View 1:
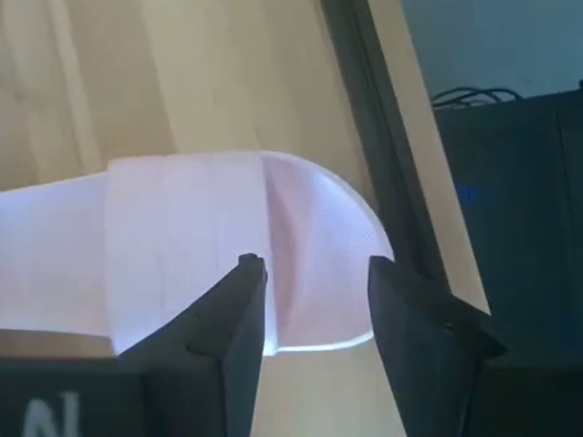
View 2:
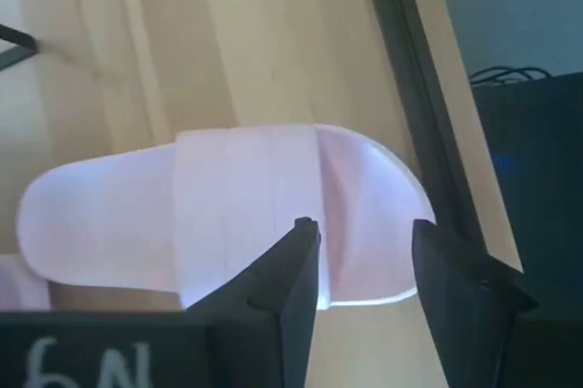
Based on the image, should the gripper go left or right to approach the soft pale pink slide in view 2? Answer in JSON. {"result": "left"}
